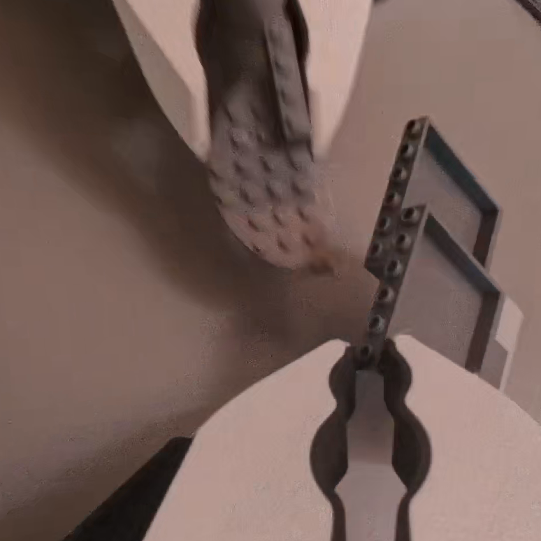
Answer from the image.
Quick one: depth of the spot at pixel (45, 384)? -> Around 200mm.
Say the depth of the spot at pixel (158, 31). -> It's roughly 181mm from the lens.
Find the distance between the spot at pixel (244, 163) and the camera. -> 185mm, roughly.
Camera-wise, the spot at pixel (5, 153) or the spot at pixel (316, 532), which is closer? -> The spot at pixel (316, 532) is the nearer one.
I wonder if the spot at pixel (44, 338) is further away from the camera than the spot at pixel (500, 186). (yes/no) -> no
dist the spot at pixel (5, 153) to the spot at pixel (44, 338)? -> Around 74mm.
